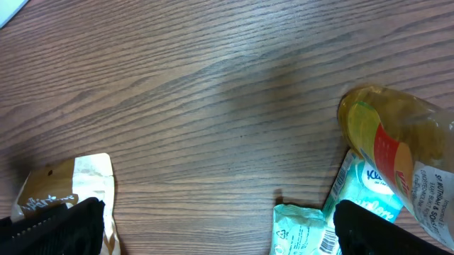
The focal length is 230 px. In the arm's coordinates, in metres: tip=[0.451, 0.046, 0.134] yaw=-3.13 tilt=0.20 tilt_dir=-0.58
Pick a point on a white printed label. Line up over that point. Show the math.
White printed label: pixel (433, 192)
Going straight down, the gripper lands at: (249, 119)
Gap right in the image ≈ 0.080 m
Gap up in the image ≈ 0.011 m (measured in the arm's xy plane; from this camera angle, the point appears below the landing spot)
Image right, in the arm's axes = (cos(yaw), sin(yaw)) = (cos(-3.13), sin(-3.13)) = (-1.000, -0.012)
Image up, in the arm's axes = (-sin(yaw), cos(yaw)) = (0.012, -1.000)
Move = gap right × image right + gap up × image up = 0.080 × (-1.000, -0.012) + 0.011 × (0.012, -1.000) = (-0.080, -0.012) m
Goal = tip + move = (0.451, 0.046) + (-0.080, -0.012) = (0.371, 0.034) m
Length of the move = √((-0.080)² + (-0.012)²) = 0.081 m
Lined up before moving (within 0.02 m)? 0.081 ≥ 0.02, so no
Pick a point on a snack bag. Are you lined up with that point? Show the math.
Snack bag: pixel (73, 180)
Going straight down, the gripper lands at: (249, 119)
Gap right in the image ≈ -0.213 m
Gap up in the image ≈ -0.089 m
Image right, in the arm's axes = (cos(yaw), sin(yaw)) = (cos(-3.13), sin(-3.13)) = (-1.000, -0.012)
Image up, in the arm's axes = (-sin(yaw), cos(yaw)) = (0.012, -1.000)
Move = gap right × image right + gap up × image up = -0.213 × (-1.000, -0.012) + (-0.089) × (0.012, -1.000) = (0.212, 0.092) m
Goal = tip + move = (0.451, 0.046) + (0.212, 0.092) = (0.663, 0.138) m
Length of the move = √(0.212² + 0.092²) = 0.231 m
Lined up (within 0.02 m)? 0.231 ≥ 0.02, so no
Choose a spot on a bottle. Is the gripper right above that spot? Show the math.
Bottle: pixel (398, 128)
Going straight down, the gripper lands at: (249, 119)
Gap right in the image ≈ 0.081 m
Gap up in the image ≈ 0.026 m (measured in the arm's xy plane; from this camera angle, the point appears below the landing spot)
Image right, in the arm's axes = (cos(yaw), sin(yaw)) = (cos(-3.13), sin(-3.13)) = (-1.000, -0.012)
Image up, in the arm's axes = (-sin(yaw), cos(yaw)) = (0.012, -1.000)
Move = gap right × image right + gap up × image up = 0.081 × (-1.000, -0.012) + 0.026 × (0.012, -1.000) = (-0.081, -0.027) m
Goal = tip + move = (0.451, 0.046) + (-0.081, -0.027) = (0.370, 0.019) m
Length of the move = √((-0.081)² + (-0.027)²) = 0.085 m
Lined up (within 0.02 m)? 0.085 ≥ 0.02, so no
